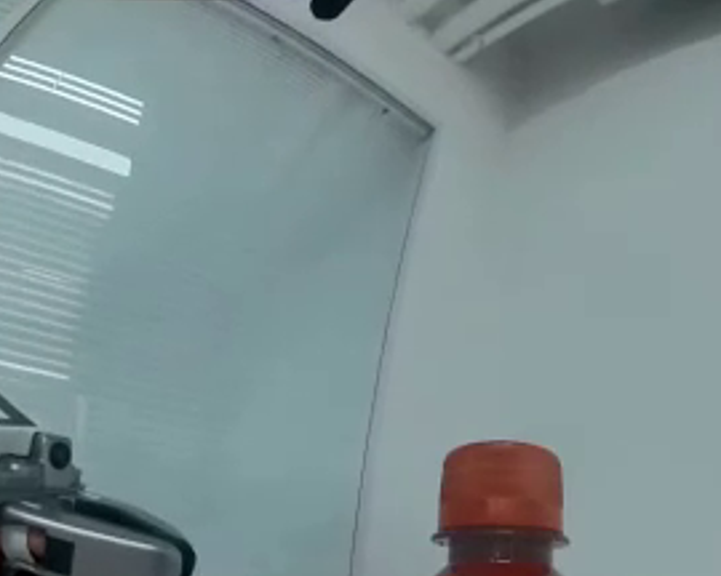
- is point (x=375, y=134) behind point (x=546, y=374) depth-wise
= Yes.
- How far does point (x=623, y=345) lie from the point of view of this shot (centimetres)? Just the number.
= 75.1
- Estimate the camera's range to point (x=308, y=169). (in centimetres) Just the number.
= 106.9
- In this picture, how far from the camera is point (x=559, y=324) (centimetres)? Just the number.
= 93.5
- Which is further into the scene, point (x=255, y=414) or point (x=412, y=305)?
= point (x=412, y=305)
